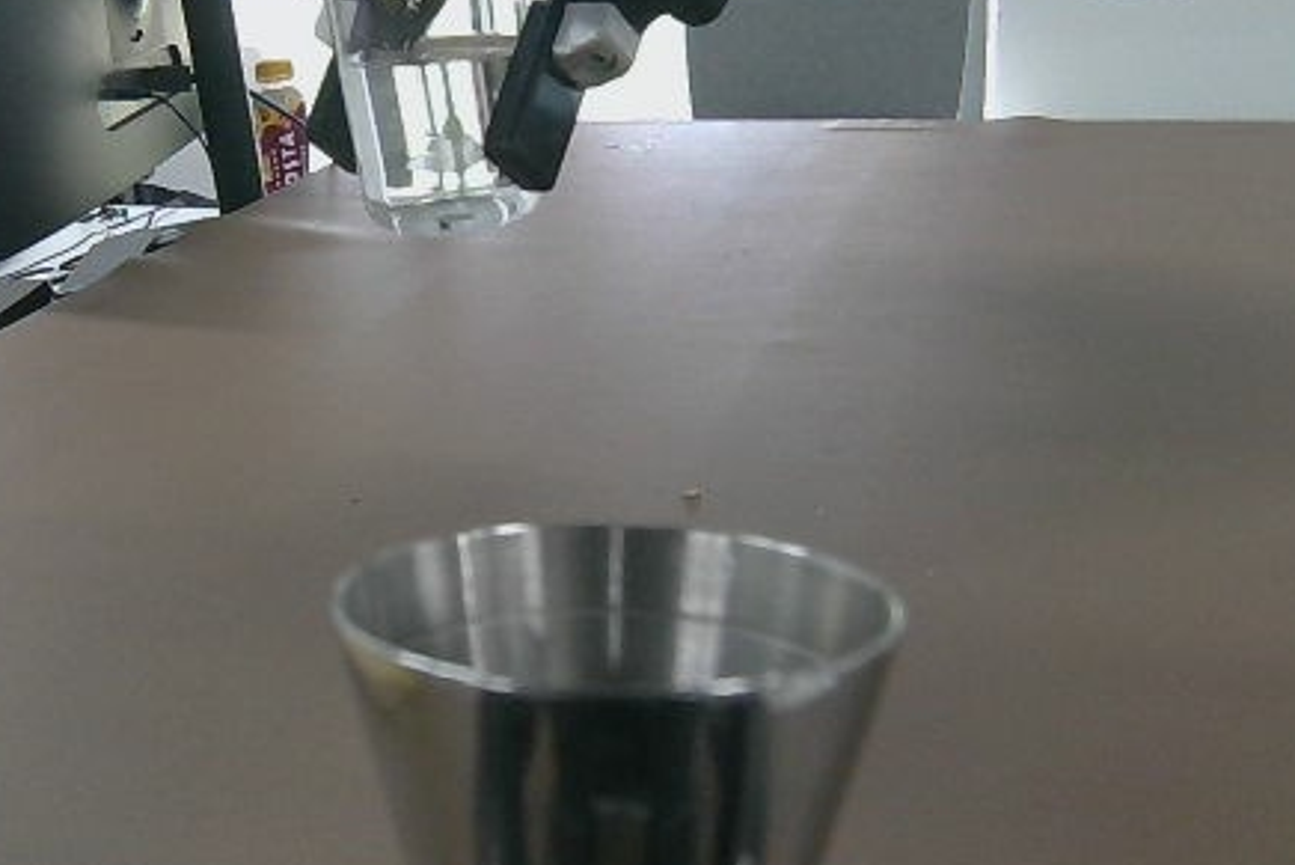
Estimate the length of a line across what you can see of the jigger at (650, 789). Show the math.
Real size ≈ 5.0 cm
Endpoints: (387, 789), (842, 789)
Size in pixels = 842 − 387 = 455 px
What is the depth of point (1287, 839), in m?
0.38
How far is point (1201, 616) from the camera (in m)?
0.48
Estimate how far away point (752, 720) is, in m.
0.13
